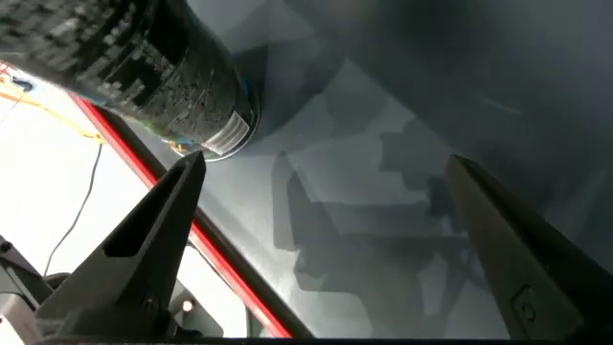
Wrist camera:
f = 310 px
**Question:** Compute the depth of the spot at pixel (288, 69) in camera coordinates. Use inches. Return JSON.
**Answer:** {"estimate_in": 9.2}

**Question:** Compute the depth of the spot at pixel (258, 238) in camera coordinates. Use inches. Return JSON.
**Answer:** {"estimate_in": 8.3}

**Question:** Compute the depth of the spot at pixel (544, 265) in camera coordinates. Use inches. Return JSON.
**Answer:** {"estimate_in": 2.9}

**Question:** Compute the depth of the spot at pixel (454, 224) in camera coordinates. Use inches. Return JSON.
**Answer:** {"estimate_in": 8.0}

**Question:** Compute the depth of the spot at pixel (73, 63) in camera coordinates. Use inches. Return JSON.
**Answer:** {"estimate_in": 3.4}

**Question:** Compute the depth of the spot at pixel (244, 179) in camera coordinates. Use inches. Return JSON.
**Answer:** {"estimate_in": 8.6}

